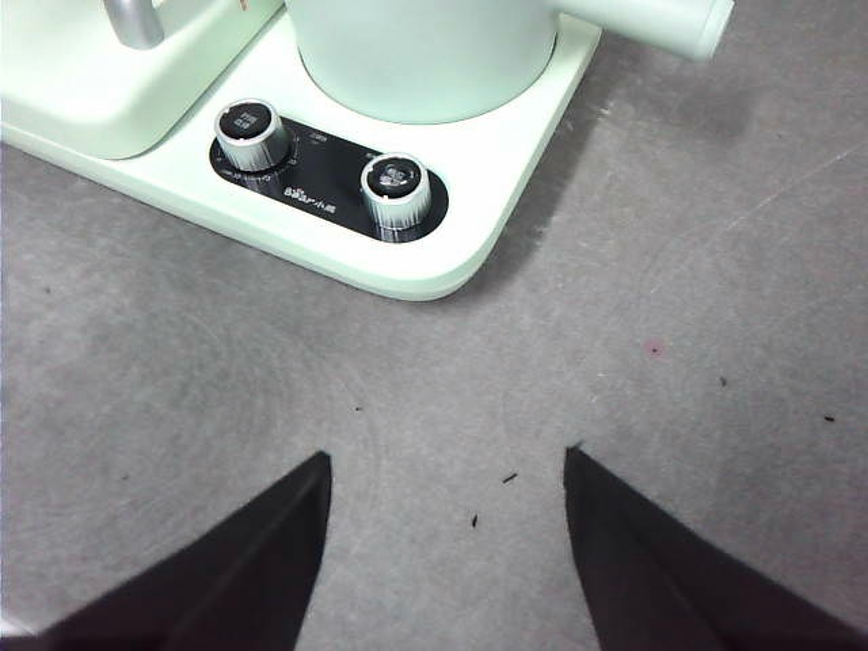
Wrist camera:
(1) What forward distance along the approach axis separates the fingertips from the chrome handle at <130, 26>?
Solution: 0.240m in the pointing direction.
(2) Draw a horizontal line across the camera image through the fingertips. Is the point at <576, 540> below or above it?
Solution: In the camera image, the point at <576, 540> is below the fingertips.
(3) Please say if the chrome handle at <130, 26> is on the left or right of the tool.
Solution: Left.
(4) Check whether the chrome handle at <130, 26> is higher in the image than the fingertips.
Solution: Yes.
